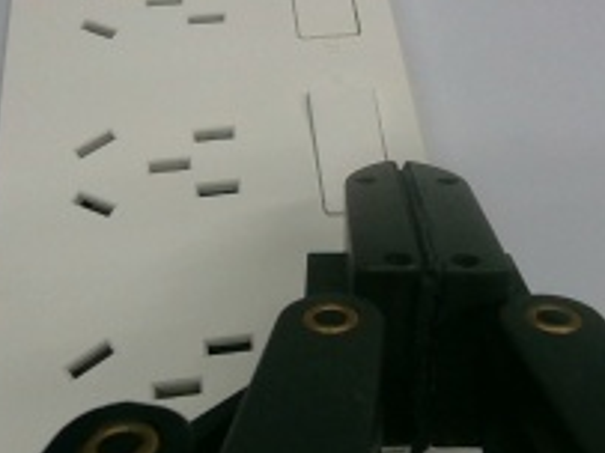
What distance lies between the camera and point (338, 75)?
0.140m

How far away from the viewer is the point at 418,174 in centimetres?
10.7

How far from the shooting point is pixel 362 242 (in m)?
0.088

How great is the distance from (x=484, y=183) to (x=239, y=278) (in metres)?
0.071

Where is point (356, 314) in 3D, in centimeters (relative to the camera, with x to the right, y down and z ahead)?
(0.7, 1.1, 7.8)

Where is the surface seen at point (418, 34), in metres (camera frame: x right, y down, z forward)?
(0.032, -0.053, 0.179)

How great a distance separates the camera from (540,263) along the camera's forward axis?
145mm

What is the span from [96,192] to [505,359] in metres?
0.084

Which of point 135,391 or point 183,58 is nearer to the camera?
point 135,391

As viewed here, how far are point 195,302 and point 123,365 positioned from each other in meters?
0.016

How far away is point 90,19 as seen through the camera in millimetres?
148

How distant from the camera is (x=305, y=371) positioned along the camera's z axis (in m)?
0.068

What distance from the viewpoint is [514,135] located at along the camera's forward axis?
16.2cm

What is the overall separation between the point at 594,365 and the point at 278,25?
106 millimetres

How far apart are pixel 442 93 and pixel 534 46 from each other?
0.106 feet

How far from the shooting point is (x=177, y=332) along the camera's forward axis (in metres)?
0.112

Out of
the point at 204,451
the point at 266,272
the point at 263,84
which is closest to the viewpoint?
the point at 204,451

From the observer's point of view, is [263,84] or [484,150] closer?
[263,84]

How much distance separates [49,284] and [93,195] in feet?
0.062

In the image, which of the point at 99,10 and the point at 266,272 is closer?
the point at 266,272

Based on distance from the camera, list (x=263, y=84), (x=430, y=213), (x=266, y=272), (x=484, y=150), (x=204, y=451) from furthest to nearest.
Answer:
(x=484, y=150) → (x=263, y=84) → (x=266, y=272) → (x=430, y=213) → (x=204, y=451)

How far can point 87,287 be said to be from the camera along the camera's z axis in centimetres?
11.7

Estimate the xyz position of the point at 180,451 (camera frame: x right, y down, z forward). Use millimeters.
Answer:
(-11, 21, 61)
